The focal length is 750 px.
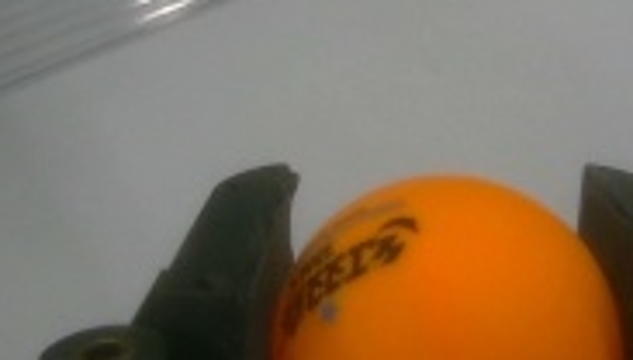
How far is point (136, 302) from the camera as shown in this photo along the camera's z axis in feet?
0.69

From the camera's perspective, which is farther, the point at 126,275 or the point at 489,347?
the point at 126,275

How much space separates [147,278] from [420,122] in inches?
3.90

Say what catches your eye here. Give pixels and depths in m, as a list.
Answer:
- orange ball (451, 347): 0.068 m

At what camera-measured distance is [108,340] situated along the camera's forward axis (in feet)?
0.23

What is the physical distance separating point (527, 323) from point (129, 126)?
20.3 centimetres

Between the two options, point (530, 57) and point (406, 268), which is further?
point (530, 57)

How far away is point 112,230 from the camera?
0.746 feet

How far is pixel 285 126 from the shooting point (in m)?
0.25

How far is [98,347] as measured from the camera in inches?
2.70

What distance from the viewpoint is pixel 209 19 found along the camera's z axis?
0.936 ft

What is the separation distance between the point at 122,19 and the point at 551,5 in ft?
0.53

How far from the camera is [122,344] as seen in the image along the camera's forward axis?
0.07m

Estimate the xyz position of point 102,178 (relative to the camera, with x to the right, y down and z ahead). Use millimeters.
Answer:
(-66, -1, 240)

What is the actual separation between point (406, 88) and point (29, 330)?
0.14 m

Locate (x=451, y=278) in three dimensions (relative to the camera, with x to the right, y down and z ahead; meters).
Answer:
(0.013, 0.009, 0.070)

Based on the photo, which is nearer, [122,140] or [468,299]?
[468,299]

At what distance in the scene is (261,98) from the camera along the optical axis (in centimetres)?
25.8
